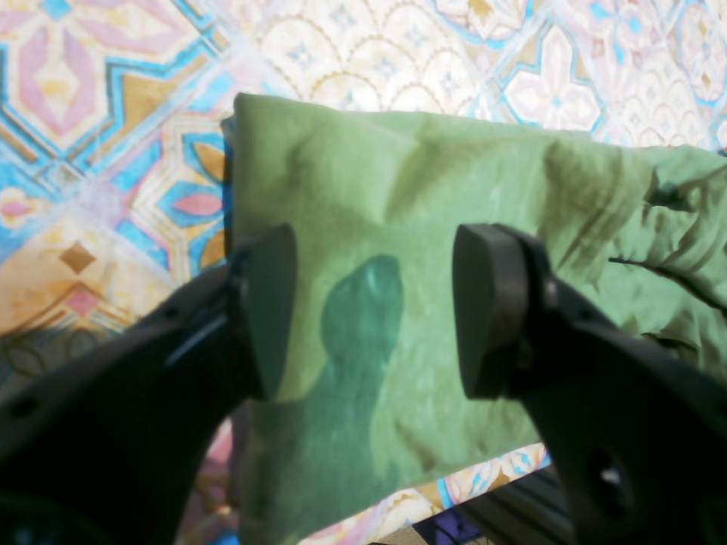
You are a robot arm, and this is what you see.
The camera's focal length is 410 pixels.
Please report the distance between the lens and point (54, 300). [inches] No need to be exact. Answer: 6 inches
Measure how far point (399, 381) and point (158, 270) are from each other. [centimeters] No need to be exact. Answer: 10 centimeters
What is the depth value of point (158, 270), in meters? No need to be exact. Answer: 0.15 meters
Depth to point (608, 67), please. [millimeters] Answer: 267 millimeters
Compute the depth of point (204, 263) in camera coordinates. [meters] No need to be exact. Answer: 0.16 meters
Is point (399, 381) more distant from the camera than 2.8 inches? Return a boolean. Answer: true
